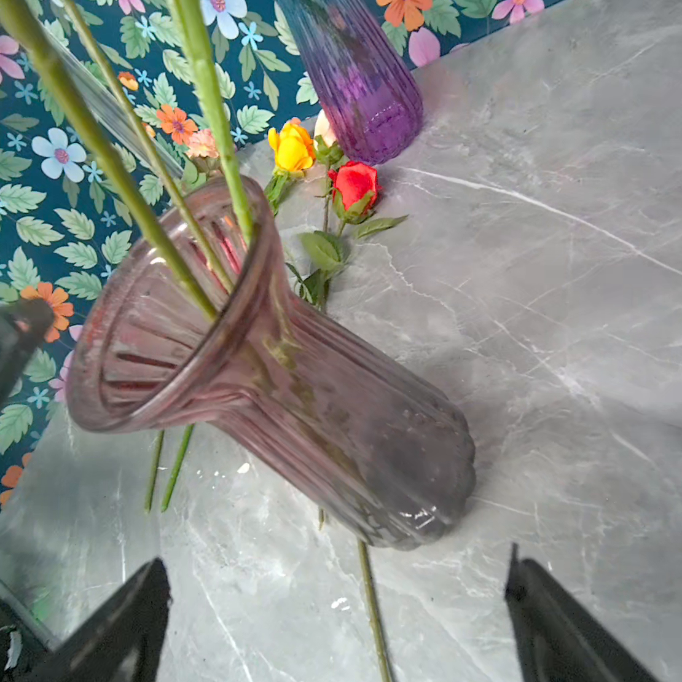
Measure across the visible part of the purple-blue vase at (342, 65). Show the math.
True size ≈ 8.5 cm
Edges: (312, 81), (389, 43)
Size in pixels = √((389 − 312)² + (81 − 43)²) = 86 px
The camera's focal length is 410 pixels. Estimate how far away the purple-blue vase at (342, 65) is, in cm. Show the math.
Distance = focal length × true size ÷ size in pixels = 410 × 8.5 ÷ 86 = 40.5 cm
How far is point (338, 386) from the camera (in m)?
0.185
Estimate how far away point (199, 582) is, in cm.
35.4
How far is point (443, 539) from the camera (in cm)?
26.2
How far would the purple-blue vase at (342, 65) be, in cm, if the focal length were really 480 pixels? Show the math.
Distance = focal length × true size ÷ size in pixels = 480 × 8.5 ÷ 86 = 47.4 cm
